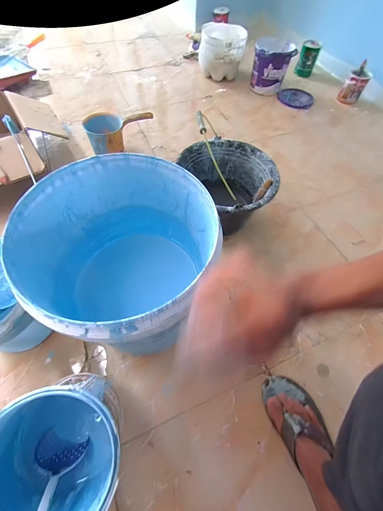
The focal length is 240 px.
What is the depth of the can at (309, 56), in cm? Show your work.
Edge pixels: (313, 40), (301, 77)
True size ≈ 22.0 cm
Apparent size = sqrt((313 - 301)^2 + (77 - 40)^2) = 39 px
Depth = focal length * true size / apparent size = 240 * 22.0 / 39 = 135.4 cm
